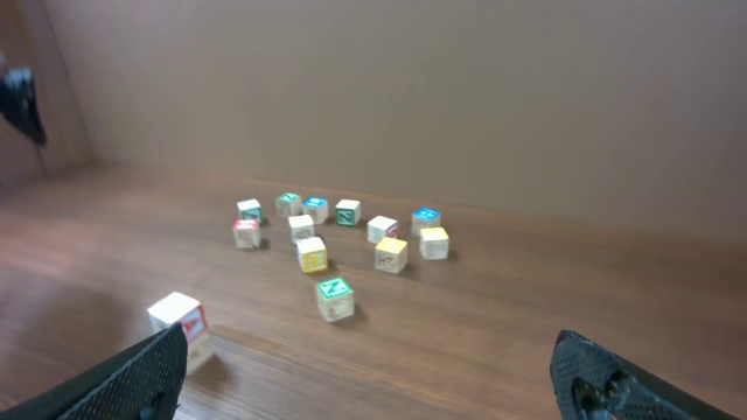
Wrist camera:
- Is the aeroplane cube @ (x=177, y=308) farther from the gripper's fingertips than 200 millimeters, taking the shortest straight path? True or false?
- True.
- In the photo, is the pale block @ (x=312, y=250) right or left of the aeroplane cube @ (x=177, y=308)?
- Right.
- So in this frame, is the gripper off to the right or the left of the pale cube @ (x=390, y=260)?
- Left.
